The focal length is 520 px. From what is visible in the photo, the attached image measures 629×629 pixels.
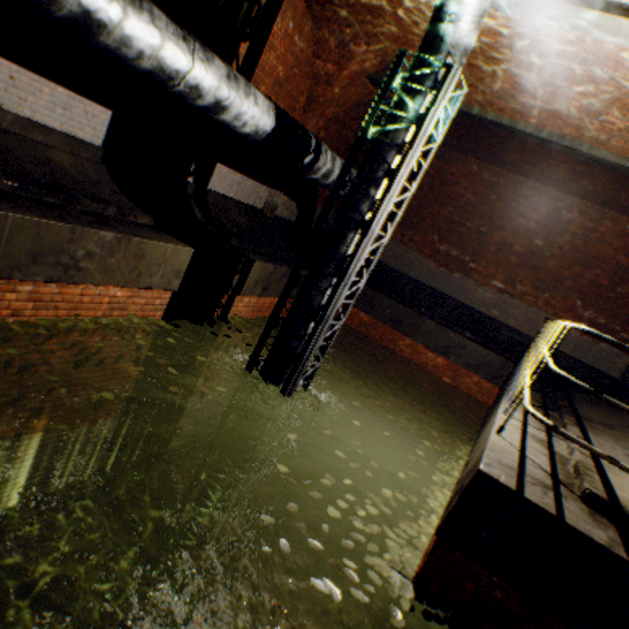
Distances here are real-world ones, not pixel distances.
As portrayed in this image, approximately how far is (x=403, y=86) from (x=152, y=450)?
745cm

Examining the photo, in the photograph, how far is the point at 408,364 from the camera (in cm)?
1457

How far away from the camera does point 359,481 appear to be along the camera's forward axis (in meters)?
14.3

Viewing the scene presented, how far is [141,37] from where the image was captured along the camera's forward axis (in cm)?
470

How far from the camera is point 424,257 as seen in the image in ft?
54.8

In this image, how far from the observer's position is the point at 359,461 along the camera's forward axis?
14826 millimetres

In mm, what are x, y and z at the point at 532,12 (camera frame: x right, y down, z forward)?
(2487, -3491, 6731)

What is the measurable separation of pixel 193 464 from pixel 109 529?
283 cm

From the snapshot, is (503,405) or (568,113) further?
(568,113)

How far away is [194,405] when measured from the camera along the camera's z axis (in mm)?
10259

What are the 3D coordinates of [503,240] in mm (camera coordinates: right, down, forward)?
(5311, -2045, 15915)

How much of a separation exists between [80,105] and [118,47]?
3.38 m

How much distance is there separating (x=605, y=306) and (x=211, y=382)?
10938mm

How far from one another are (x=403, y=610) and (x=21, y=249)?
4998mm

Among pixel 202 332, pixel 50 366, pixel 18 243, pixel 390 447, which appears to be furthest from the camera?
pixel 390 447

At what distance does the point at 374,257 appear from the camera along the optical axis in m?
7.42

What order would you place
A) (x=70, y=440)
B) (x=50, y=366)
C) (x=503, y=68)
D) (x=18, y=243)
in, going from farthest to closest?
(x=503, y=68), (x=70, y=440), (x=50, y=366), (x=18, y=243)

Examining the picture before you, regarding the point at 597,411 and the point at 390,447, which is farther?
the point at 390,447

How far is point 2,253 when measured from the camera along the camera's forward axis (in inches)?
189

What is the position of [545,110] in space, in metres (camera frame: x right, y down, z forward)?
(4.15, -3.67, 10.46)

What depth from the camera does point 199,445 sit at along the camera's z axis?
10991 millimetres

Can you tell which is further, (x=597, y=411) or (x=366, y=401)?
(x=366, y=401)

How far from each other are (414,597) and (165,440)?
6794 millimetres
